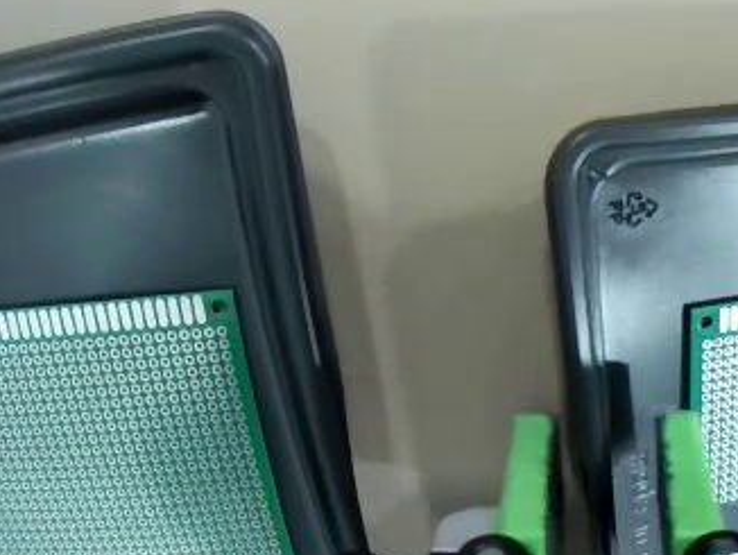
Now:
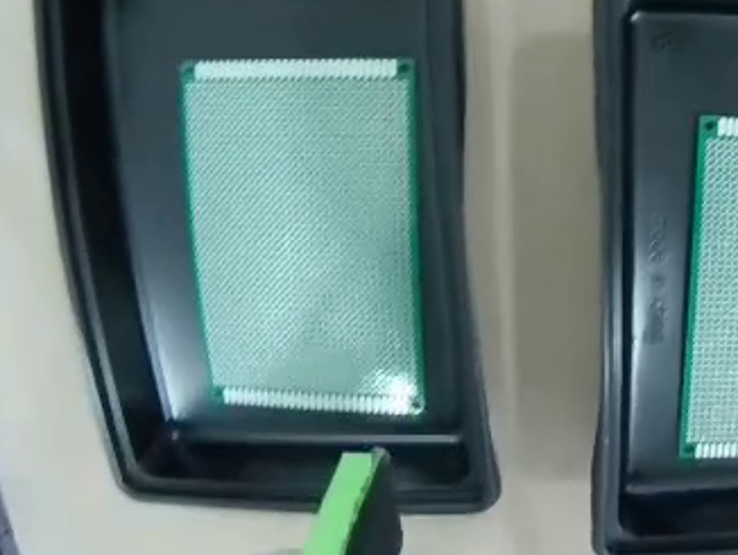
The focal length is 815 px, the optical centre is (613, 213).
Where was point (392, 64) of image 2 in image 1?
[198, 303]
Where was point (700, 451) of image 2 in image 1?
out of view
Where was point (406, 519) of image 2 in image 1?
out of view
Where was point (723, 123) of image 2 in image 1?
[725, 315]
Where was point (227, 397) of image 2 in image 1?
out of view
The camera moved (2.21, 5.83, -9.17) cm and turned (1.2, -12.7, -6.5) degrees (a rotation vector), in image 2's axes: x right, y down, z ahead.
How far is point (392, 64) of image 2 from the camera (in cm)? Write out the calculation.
Match in image 1: (198, 303)
Lens distortion: too large to triangulate
Depth by eye ≈ 24.2 cm
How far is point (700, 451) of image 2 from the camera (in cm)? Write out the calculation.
Match in image 1: out of view, so can't triangulate
Depth by eye ≈ 28.0 cm
